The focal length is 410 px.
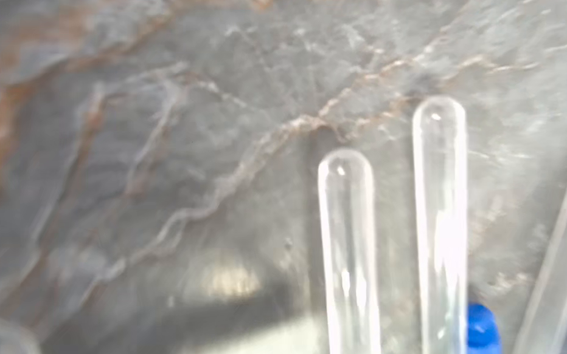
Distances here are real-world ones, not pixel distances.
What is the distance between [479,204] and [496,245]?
21 mm

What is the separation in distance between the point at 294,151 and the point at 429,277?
6.6 cm

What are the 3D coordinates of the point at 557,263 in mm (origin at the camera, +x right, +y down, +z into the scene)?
(118, 35, 164)

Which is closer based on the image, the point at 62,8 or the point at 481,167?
the point at 62,8

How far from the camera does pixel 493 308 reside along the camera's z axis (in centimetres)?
15.2

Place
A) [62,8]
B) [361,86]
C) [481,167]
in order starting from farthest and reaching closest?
[481,167] → [361,86] → [62,8]

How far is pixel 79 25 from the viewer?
0.259ft

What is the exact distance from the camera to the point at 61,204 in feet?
0.269

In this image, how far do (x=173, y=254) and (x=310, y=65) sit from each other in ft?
0.168

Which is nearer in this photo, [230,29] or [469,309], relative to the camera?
[230,29]

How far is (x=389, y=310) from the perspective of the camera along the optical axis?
0.126 meters

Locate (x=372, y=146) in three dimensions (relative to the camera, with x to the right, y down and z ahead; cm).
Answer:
(2.4, -0.7, 11.1)

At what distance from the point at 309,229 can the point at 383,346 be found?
5.2 centimetres

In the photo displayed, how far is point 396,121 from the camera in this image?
0.113 metres

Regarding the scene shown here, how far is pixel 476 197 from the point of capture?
13.3 cm

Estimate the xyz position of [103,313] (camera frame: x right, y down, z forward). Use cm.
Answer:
(-3.8, 2.8, 8.8)

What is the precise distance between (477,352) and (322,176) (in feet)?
0.294

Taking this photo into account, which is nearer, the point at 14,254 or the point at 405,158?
the point at 14,254

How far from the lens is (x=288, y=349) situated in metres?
0.111

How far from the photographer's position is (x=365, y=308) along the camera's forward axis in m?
0.121

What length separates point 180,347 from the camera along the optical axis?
97 millimetres

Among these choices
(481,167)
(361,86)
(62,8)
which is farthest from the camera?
(481,167)

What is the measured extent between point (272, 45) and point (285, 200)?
0.108ft
